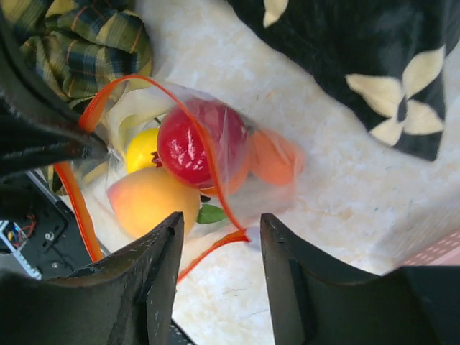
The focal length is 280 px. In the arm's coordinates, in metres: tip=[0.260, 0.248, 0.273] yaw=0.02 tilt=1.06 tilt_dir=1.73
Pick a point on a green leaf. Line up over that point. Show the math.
Green leaf: at (210, 215)
Spot straight below the gripper: (270, 219)
Gap right in the image ≈ -0.045 m
Gap up in the image ≈ 0.003 m
Image right, in the arm's axes = (cos(yaw), sin(yaw)) = (cos(0.02), sin(0.02)) = (1.000, 0.020)
Image up, in the arm's axes = (-sin(yaw), cos(yaw)) = (-0.020, 1.000)
Move = gap right × image right + gap up × image up = -0.045 × (1.000, 0.020) + 0.003 × (-0.020, 1.000) = (-0.045, 0.002) m
Target = tip + move = (0.260, 0.248) + (-0.045, 0.002) = (0.215, 0.250) m
Distance to move = √((-0.045)² + 0.002²) = 0.045 m
Lined up to begin with (within 0.02 m)? 0.045 ≥ 0.02, so no
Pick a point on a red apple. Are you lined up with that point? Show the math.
Red apple: at (181, 147)
Spot straight below the gripper: (270, 219)
Gap right in the image ≈ -0.048 m
Gap up in the image ≈ 0.053 m
Image right, in the arm's axes = (cos(yaw), sin(yaw)) = (cos(0.02), sin(0.02)) = (1.000, 0.020)
Image up, in the arm's axes = (-sin(yaw), cos(yaw)) = (-0.020, 1.000)
Move = gap right × image right + gap up × image up = -0.048 × (1.000, 0.020) + 0.053 × (-0.020, 1.000) = (-0.049, 0.052) m
Target = tip + move = (0.260, 0.248) + (-0.049, 0.052) = (0.211, 0.300) m
Distance to move = √((-0.049)² + 0.052²) = 0.071 m
Lined up (within 0.02 m)? 0.071 ≥ 0.02, so no
